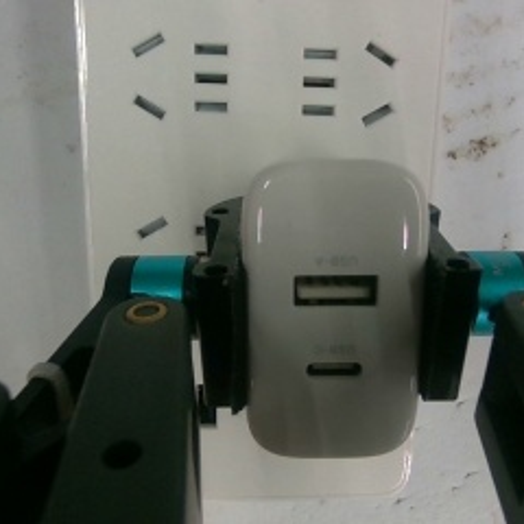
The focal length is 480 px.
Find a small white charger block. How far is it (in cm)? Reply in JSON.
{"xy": [335, 223], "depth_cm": 8.3}
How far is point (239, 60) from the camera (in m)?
0.109
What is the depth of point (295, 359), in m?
0.087
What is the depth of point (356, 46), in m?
0.110
